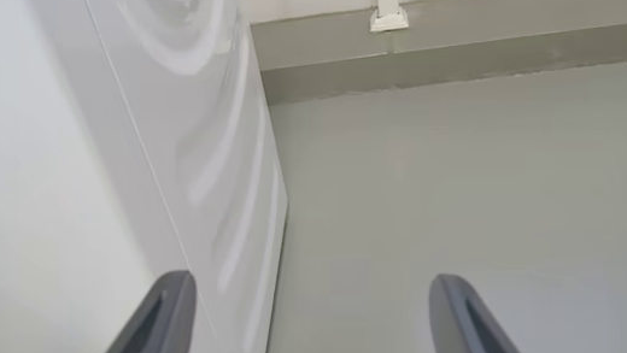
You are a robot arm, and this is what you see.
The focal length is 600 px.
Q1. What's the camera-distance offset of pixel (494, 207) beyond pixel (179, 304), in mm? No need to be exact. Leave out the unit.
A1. 672

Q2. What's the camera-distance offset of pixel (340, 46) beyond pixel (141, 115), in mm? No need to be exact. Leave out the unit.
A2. 704

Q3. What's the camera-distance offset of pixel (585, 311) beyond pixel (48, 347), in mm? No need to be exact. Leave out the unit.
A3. 202

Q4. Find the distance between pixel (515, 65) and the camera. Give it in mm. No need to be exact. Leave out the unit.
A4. 1016

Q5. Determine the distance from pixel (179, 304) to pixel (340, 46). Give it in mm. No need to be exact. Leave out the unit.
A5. 1007

